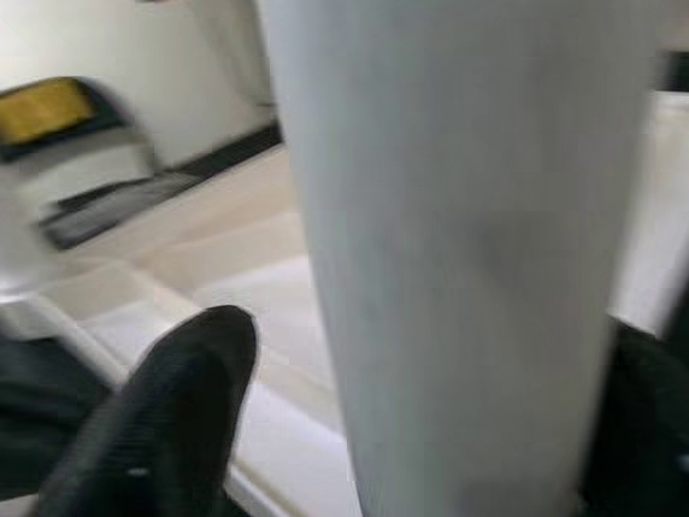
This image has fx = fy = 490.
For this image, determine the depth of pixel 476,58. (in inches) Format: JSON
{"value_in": 1.6}
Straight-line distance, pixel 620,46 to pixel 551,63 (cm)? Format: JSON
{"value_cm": 0.7}
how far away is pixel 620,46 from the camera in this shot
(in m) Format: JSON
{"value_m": 0.041}
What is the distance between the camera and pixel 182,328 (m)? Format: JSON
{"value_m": 0.080}
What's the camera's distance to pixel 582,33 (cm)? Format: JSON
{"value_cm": 3.9}
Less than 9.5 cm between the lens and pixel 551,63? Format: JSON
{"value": true}
